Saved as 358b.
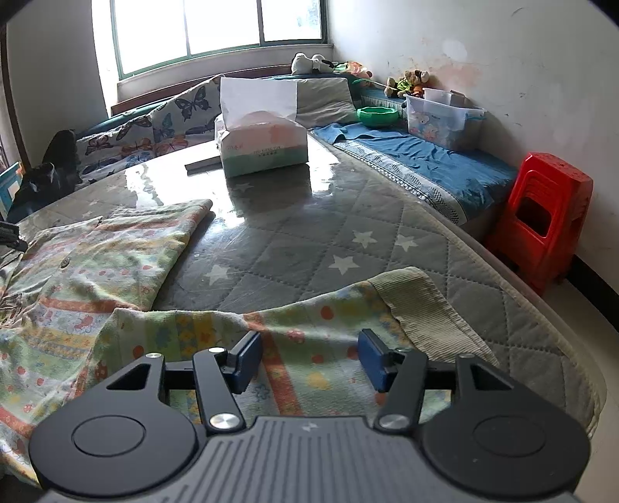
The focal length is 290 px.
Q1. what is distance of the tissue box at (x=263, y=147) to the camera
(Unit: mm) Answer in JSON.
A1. {"result_mm": 353}

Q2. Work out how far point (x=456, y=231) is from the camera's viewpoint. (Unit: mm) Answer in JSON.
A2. {"result_mm": 255}

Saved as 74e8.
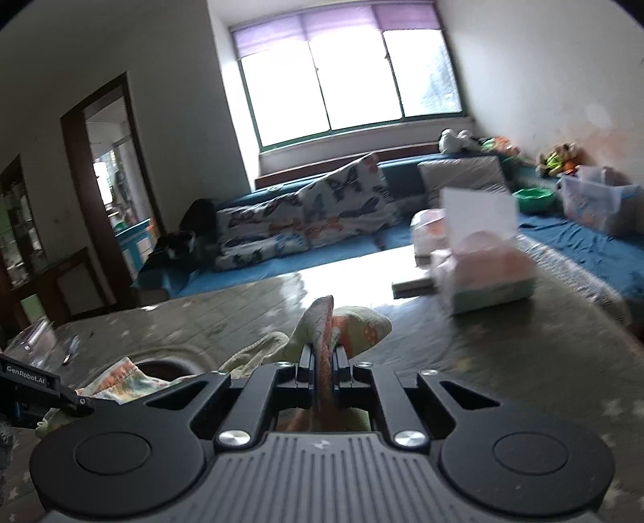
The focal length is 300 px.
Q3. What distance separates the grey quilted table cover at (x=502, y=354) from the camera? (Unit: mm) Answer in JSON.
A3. {"result_mm": 251}

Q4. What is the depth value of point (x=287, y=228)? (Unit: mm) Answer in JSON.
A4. {"result_mm": 1834}

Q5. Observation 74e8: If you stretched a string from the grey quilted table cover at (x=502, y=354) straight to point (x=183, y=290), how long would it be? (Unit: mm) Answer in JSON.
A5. {"result_mm": 1616}

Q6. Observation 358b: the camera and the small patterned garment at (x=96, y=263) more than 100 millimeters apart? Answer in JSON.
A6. {"result": true}

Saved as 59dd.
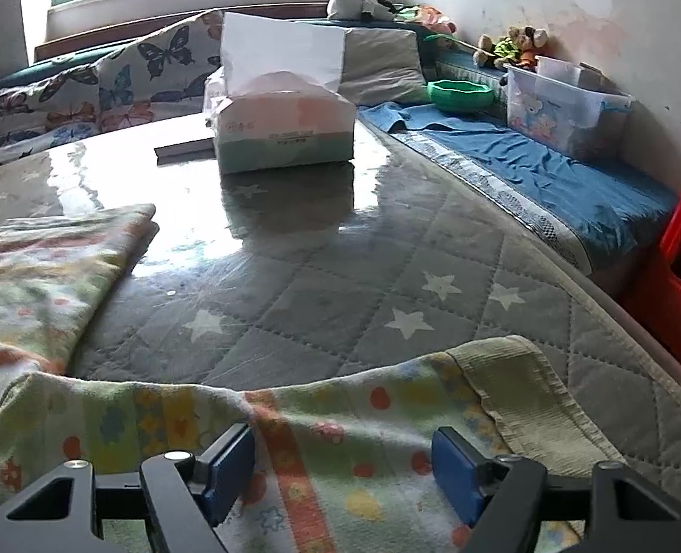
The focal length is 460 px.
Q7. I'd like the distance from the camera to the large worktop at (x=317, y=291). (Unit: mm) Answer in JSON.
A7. {"result_mm": 248}

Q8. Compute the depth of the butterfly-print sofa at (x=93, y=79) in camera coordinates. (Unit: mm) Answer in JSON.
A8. {"result_mm": 1531}

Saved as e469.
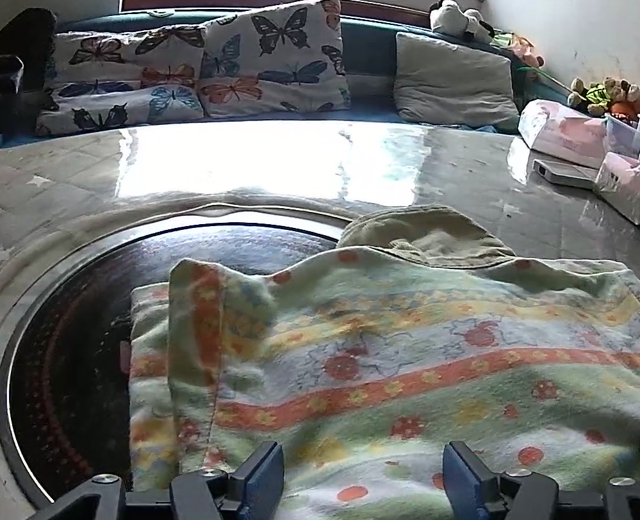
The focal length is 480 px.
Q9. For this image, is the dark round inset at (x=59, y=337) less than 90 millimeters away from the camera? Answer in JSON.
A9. {"result": false}

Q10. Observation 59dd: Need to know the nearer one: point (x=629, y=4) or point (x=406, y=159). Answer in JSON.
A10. {"result": "point (x=406, y=159)"}

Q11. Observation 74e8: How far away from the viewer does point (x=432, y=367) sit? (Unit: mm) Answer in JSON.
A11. {"result_mm": 268}

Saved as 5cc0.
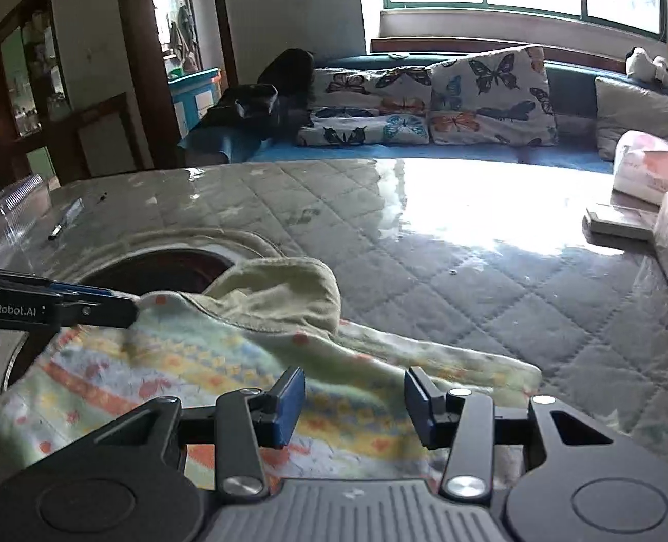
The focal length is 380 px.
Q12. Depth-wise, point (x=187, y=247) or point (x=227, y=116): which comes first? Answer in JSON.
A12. {"result": "point (x=187, y=247)"}

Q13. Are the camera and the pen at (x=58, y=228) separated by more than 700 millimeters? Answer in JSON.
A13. {"result": false}

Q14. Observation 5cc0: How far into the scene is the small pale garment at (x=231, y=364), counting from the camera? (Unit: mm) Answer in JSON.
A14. {"result_mm": 191}

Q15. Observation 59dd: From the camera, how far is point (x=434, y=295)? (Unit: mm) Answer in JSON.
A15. {"result_mm": 246}

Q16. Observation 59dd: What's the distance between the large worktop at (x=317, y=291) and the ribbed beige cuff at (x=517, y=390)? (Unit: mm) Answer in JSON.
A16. {"result_mm": 116}

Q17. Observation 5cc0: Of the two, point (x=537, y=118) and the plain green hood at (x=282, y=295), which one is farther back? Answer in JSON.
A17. {"result": "point (x=537, y=118)"}

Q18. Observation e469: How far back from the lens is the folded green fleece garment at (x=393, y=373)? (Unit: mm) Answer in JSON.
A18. {"result_mm": 191}

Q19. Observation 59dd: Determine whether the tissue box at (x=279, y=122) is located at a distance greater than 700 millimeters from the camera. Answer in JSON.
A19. {"result": false}

